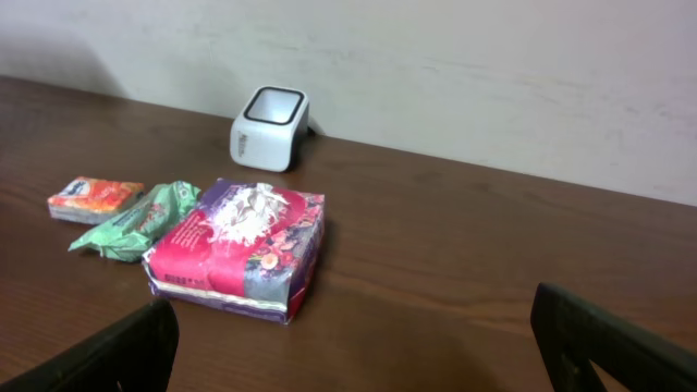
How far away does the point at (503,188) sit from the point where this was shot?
52.9 centimetres.
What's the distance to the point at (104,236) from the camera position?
30.9 centimetres.
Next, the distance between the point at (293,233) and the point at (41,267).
22.6 centimetres.
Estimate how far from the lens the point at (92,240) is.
31.1 centimetres.
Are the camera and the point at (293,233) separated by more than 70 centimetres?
No.
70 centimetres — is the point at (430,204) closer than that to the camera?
Yes.
